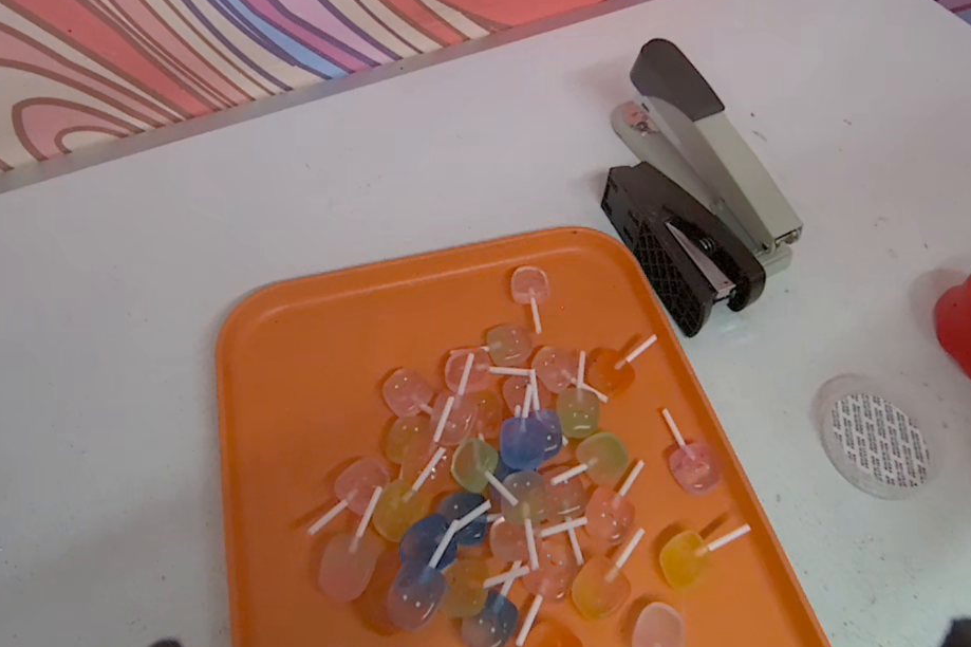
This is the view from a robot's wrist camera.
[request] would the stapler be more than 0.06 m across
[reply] yes
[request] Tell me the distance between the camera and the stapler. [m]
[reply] roughly 0.404 m
